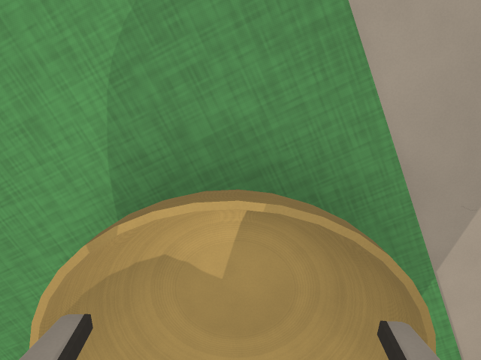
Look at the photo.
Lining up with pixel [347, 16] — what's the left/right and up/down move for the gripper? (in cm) 4.5 cm to the right, 9.5 cm up
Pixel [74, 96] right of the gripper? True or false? false
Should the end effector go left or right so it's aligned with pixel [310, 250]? right
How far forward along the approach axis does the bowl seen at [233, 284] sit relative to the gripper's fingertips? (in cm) 6.4 cm
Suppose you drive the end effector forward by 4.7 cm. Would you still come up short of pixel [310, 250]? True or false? true
